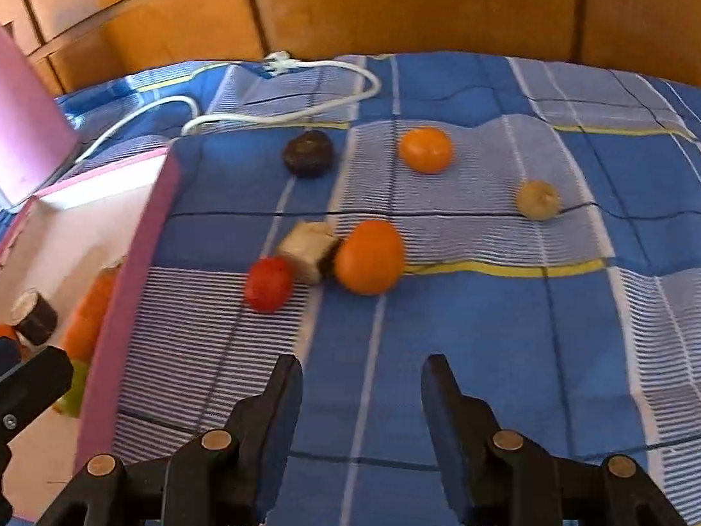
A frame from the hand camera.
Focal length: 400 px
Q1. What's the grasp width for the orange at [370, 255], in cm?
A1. 3.3 cm

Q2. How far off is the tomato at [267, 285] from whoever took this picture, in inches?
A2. 7.9 in

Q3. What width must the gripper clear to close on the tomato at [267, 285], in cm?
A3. 2.5 cm

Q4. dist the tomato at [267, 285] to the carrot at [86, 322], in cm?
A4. 11.4 cm

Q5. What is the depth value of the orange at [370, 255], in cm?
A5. 19.3 cm

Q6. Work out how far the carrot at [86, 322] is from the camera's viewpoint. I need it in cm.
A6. 18.7 cm

